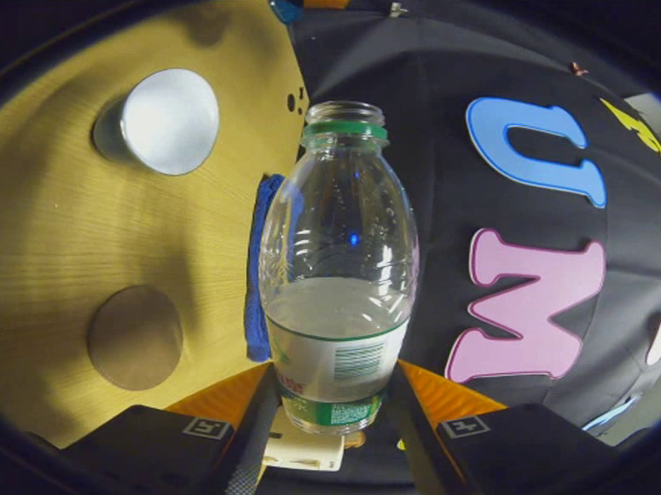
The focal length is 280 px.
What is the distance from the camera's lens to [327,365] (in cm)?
10.0

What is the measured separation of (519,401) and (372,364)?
0.606 m

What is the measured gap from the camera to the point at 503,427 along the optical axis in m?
0.059

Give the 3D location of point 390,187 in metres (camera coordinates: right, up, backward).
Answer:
(0.021, 0.025, -0.098)

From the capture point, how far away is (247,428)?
73mm

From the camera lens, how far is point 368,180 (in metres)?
0.095

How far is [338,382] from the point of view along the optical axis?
10.3cm

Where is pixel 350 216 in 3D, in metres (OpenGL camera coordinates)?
(0.007, 0.012, -0.092)

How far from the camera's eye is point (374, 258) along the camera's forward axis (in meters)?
0.093

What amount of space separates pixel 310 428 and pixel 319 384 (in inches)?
1.77

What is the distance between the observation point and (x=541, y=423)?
0.179 feet

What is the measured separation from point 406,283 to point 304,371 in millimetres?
58

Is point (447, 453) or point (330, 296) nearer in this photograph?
point (447, 453)

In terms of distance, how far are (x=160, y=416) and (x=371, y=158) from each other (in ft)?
0.423

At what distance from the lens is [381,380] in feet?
0.372

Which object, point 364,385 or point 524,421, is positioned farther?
point 364,385

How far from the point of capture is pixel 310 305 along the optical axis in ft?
0.311

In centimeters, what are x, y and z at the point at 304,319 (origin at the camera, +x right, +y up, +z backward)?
(-0.9, -2.8, -9.6)

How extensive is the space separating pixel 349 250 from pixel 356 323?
0.029 m

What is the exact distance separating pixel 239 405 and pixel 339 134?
0.404ft
